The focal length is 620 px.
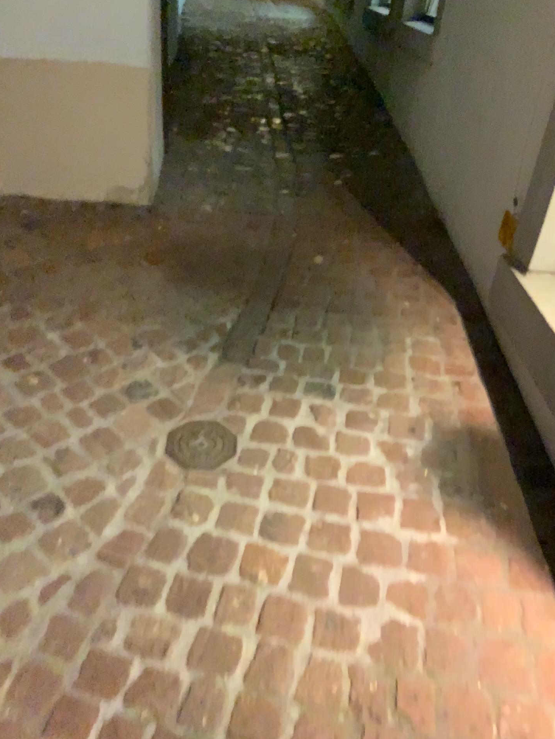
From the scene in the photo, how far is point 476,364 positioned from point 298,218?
129 centimetres

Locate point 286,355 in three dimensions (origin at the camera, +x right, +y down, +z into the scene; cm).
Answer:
(3, -5, 208)

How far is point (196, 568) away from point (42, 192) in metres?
1.97

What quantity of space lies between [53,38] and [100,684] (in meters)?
2.32

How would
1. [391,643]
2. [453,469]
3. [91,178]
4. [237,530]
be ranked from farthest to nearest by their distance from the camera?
[91,178] > [453,469] > [237,530] > [391,643]

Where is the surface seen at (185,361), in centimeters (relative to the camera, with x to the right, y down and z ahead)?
(-30, -3, 201)

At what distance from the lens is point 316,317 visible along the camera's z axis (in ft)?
7.47

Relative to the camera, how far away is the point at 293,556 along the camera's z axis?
1.43 m

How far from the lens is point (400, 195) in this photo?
10.8 feet

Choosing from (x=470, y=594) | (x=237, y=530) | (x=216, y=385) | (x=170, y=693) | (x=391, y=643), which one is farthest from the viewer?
(x=216, y=385)

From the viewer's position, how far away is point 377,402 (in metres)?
1.90

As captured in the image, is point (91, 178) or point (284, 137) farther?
point (284, 137)

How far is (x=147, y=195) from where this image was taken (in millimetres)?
2834

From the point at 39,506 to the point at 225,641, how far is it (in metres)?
0.56

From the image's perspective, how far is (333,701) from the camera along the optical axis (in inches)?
46.6

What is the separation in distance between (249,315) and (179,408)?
57cm

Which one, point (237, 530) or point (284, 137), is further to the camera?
point (284, 137)

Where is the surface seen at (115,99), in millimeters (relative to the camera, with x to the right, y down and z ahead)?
(-674, -1121, 2565)

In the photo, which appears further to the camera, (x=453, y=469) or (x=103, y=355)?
(x=103, y=355)

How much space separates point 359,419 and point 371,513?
0.35 meters

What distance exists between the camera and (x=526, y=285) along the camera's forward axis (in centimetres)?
193

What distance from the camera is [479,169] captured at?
250 cm

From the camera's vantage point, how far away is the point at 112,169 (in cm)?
272
